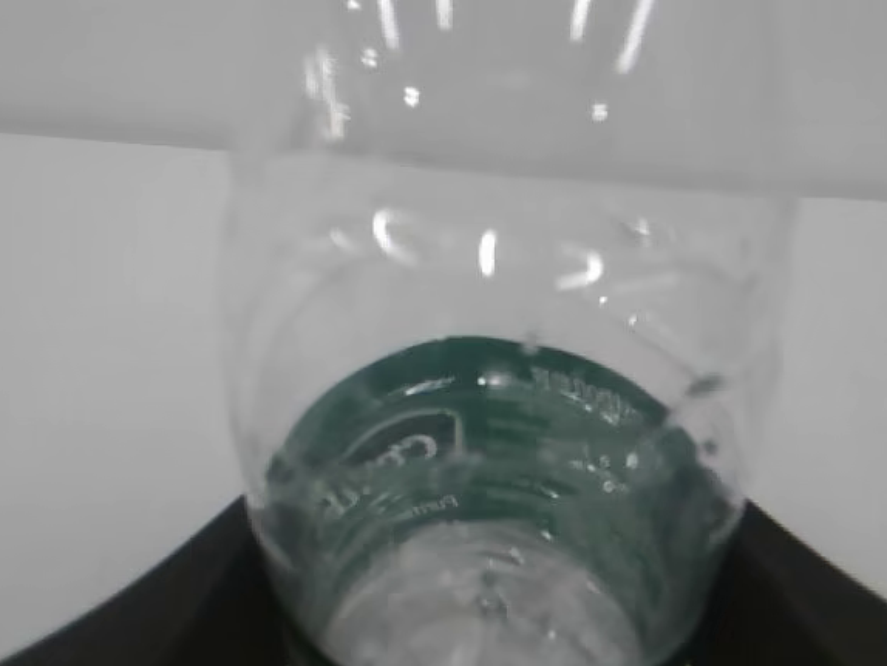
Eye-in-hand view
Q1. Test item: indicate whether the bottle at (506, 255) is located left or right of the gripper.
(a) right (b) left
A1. a

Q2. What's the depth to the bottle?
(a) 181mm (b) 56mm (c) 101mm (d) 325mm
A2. d

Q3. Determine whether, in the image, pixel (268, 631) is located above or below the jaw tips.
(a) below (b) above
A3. a

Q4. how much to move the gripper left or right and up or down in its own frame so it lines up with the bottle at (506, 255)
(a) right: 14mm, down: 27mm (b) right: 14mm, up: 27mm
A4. a

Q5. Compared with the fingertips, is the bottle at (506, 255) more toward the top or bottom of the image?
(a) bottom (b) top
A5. b

